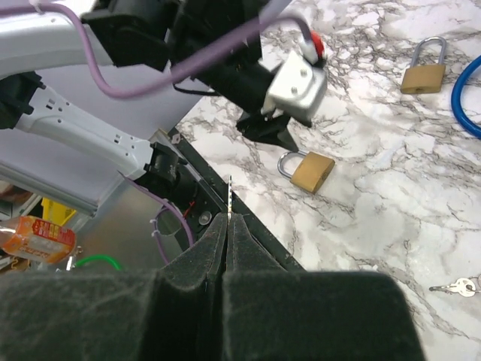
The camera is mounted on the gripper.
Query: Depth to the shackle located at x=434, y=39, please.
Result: Looks like 19.8 inches.
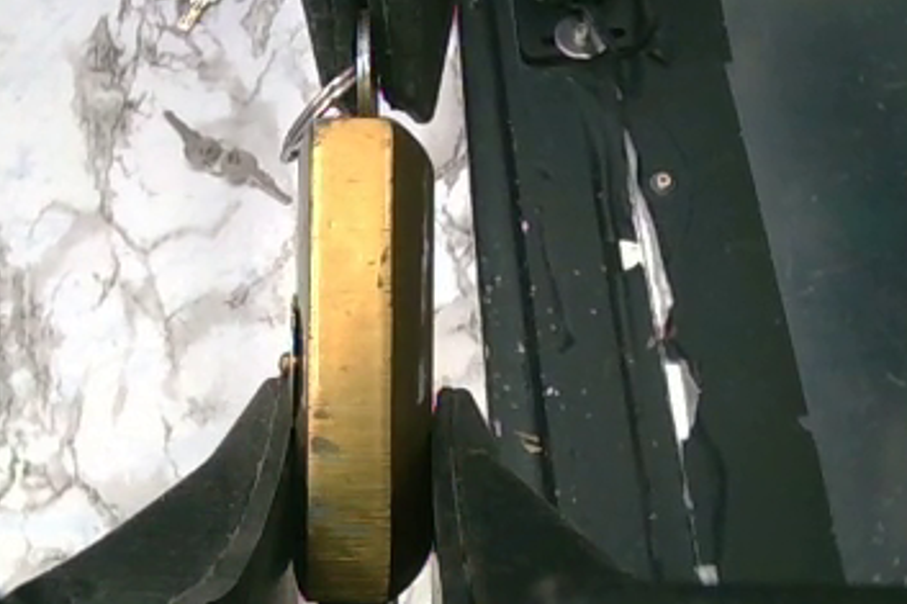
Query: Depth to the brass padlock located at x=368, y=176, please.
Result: Looks like 4.1 inches.
